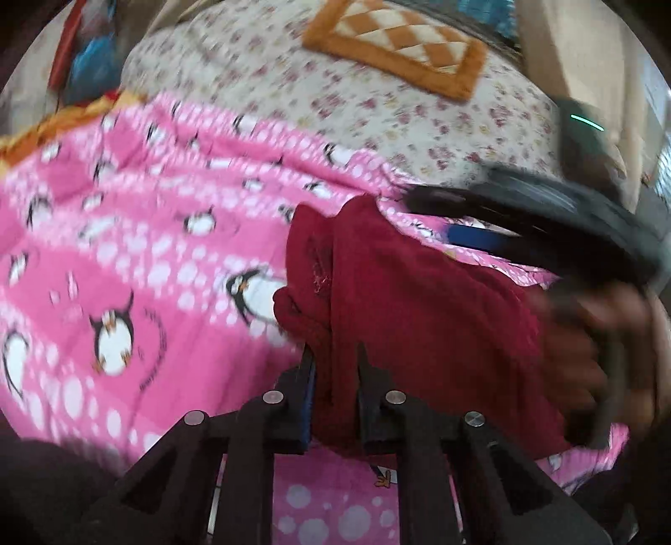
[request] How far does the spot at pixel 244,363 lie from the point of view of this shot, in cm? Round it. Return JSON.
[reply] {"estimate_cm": 14}
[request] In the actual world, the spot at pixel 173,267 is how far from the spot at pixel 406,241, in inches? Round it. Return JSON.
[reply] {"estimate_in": 9}
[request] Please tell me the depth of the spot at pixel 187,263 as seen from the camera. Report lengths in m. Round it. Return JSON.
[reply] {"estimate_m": 0.18}
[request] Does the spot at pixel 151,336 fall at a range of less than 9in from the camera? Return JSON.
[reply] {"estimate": true}
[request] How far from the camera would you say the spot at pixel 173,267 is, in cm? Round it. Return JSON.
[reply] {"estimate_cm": 17}
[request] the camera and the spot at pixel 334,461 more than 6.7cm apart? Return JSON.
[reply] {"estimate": true}
